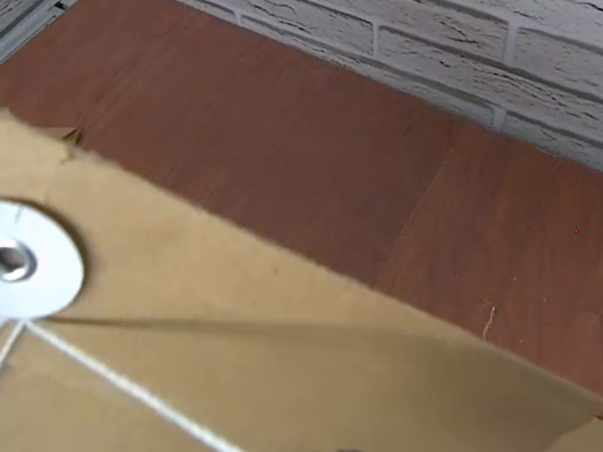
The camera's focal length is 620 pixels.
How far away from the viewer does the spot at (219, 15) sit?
28.1 in
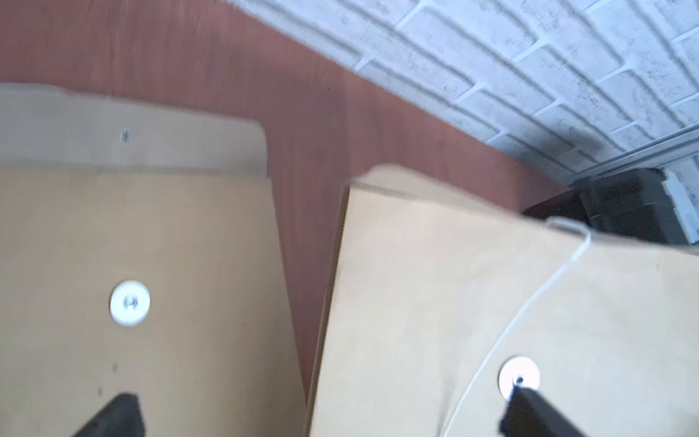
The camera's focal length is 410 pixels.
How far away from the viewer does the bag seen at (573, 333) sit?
8.8 in
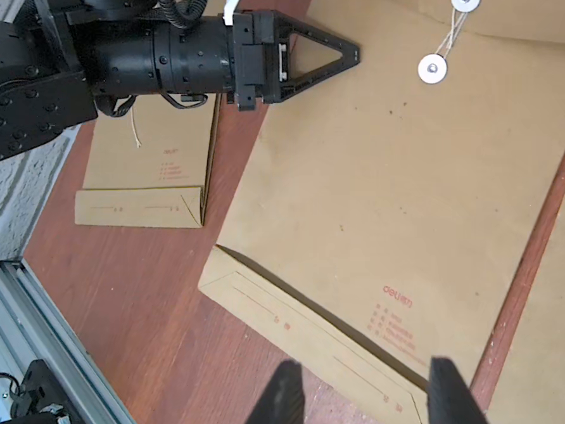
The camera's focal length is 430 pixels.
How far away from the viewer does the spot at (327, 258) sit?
15.0 in
